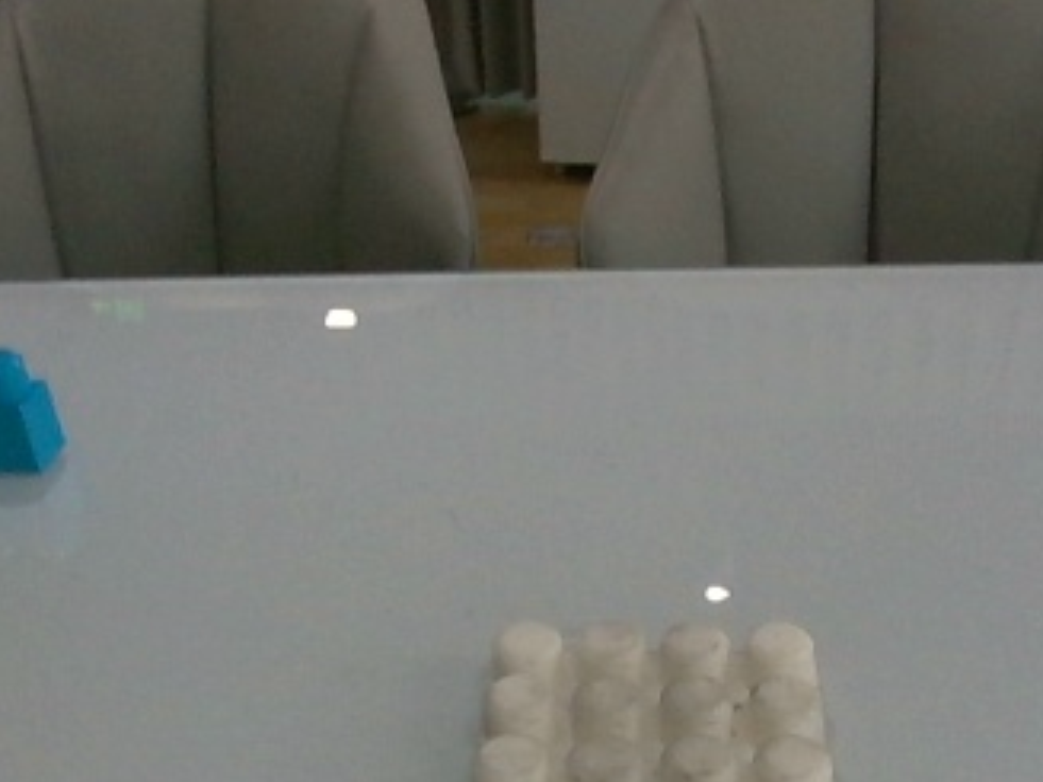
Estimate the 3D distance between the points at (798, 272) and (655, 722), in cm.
63.8
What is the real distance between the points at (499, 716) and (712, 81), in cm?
68.3
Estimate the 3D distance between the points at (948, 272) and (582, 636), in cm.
59.7
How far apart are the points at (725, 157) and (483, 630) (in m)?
0.599
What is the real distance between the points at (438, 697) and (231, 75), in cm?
71.3
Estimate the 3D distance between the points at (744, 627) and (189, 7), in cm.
83.3
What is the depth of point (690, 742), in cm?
43.3
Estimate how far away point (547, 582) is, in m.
0.570
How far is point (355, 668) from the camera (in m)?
0.505
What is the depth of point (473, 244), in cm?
92.0
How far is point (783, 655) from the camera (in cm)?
46.6
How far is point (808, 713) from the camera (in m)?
0.448
